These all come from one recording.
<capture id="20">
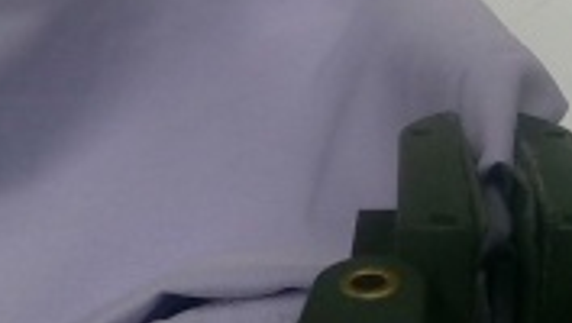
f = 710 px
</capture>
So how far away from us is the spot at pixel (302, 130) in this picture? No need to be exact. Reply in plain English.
I'd say 171 millimetres.

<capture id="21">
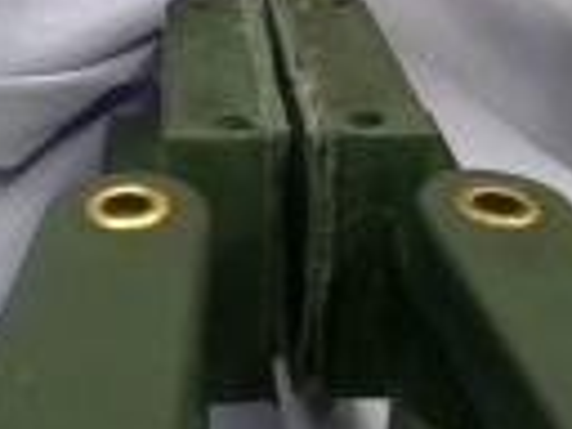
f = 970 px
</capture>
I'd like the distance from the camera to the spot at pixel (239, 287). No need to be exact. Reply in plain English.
I'd estimate 90 millimetres.

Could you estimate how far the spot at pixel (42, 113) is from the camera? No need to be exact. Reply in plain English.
Close to 124 millimetres.

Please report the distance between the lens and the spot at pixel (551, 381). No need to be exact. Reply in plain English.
It's 64 millimetres away.

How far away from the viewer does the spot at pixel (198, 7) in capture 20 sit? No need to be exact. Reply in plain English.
It's 194 millimetres away.

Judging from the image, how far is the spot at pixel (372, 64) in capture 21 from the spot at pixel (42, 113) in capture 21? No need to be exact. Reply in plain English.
It's about 47 millimetres.

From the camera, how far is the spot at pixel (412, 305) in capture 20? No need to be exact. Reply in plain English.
About 67 millimetres.

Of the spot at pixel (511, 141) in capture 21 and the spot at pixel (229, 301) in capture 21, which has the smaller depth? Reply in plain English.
Closer: the spot at pixel (229, 301) in capture 21

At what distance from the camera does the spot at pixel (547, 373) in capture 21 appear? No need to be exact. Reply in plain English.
Depth: 65 millimetres.

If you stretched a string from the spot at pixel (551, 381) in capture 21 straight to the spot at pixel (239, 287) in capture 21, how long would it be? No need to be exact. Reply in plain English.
That's roughly 34 millimetres.

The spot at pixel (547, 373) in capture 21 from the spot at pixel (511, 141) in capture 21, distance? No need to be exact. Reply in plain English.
~78 millimetres

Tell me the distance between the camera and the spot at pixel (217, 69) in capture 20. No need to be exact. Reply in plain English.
Roughly 188 millimetres.

